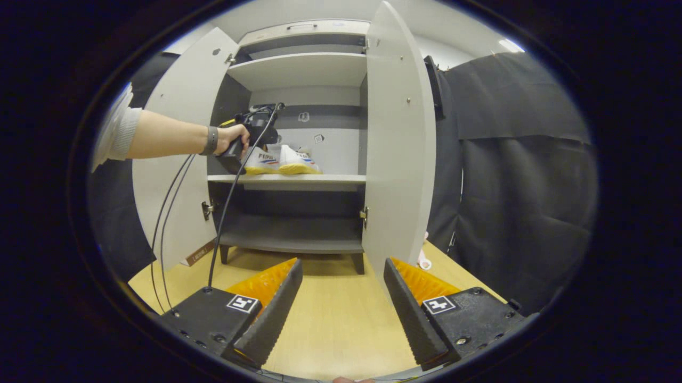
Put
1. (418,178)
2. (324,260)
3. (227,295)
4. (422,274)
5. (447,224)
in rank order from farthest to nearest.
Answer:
(447,224), (324,260), (418,178), (422,274), (227,295)

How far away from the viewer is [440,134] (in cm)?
88.5

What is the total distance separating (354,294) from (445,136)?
1084 mm

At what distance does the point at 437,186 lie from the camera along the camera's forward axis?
3.109ft

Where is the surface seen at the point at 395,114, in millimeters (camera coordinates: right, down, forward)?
(82, -143, 226)

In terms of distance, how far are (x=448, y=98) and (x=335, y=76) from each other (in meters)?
0.886

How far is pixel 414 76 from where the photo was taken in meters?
0.148

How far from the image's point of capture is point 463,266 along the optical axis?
0.884 metres

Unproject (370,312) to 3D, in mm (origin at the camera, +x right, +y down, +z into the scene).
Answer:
(68, 318, 314)

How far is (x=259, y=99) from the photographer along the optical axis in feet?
1.890

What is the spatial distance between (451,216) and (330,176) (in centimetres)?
98.4

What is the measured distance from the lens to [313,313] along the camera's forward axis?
307mm

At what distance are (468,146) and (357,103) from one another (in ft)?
2.551

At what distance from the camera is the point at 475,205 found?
0.830 meters

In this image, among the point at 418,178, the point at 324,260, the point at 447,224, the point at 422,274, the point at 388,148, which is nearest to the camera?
the point at 422,274

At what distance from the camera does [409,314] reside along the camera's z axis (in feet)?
0.227

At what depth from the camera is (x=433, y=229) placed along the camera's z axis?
1.008m

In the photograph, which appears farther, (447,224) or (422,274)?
(447,224)

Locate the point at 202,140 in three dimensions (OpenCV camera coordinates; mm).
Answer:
(-273, -123, 231)

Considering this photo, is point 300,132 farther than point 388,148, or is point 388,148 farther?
point 300,132

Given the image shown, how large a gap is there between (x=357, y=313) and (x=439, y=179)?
37.37 inches

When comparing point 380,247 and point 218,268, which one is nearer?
point 380,247

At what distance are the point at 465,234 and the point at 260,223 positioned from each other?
119.6 centimetres
